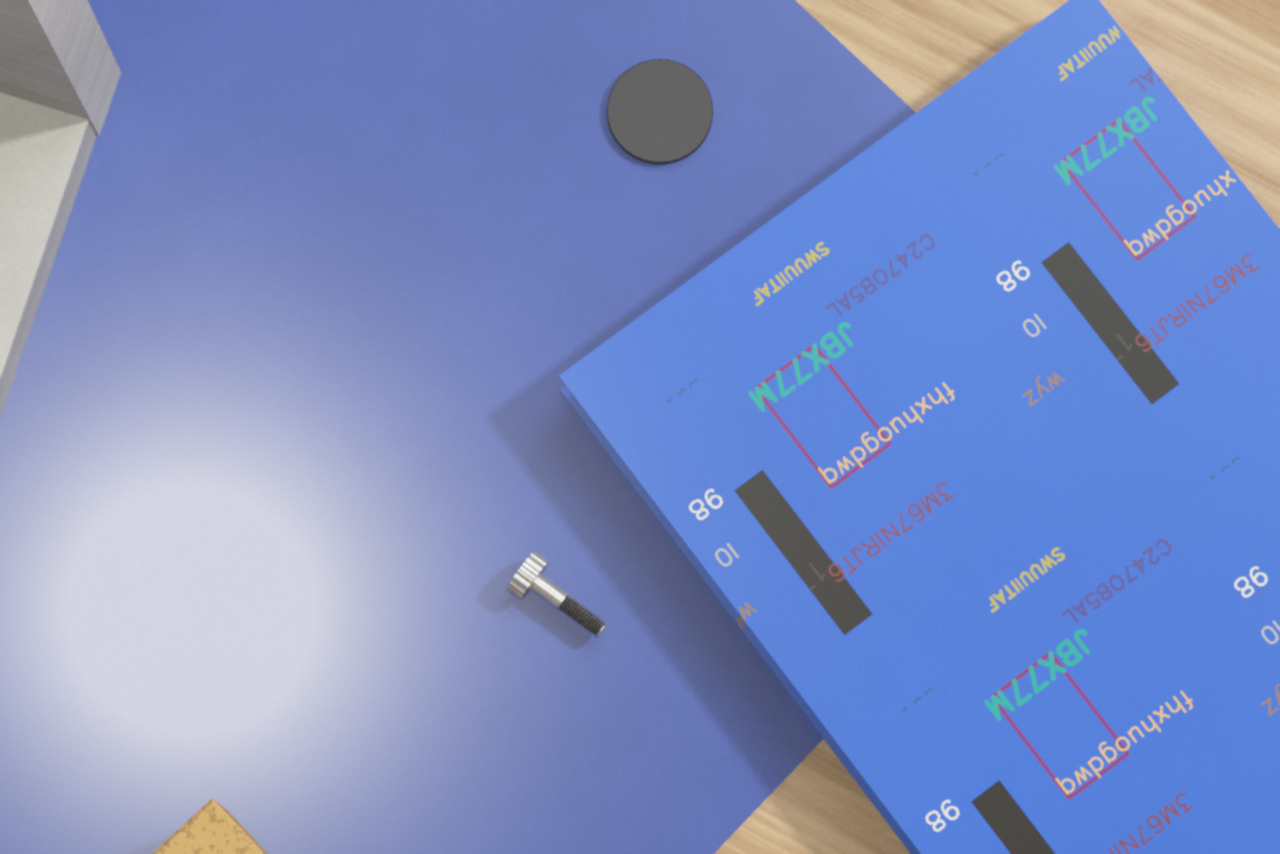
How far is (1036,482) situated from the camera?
825 millimetres

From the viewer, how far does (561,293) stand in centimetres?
84.9

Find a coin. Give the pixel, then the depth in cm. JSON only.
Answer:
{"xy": [659, 111], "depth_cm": 85.3}

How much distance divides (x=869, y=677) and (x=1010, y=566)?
0.114 ft

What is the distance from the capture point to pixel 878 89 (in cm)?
85.6

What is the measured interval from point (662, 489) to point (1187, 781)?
0.377 ft

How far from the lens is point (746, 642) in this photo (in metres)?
0.84

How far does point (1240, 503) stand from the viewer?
0.82m

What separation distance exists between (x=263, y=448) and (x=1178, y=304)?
182 mm

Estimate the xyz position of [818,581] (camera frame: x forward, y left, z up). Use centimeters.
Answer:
(82.2, -3.4, -3.0)

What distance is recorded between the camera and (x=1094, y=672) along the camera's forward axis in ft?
2.69

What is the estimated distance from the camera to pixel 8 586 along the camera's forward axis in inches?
33.02

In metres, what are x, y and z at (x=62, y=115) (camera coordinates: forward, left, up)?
(0.840, 0.114, 0.061)

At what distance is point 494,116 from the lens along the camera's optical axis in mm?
854

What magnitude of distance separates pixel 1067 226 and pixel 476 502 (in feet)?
0.42
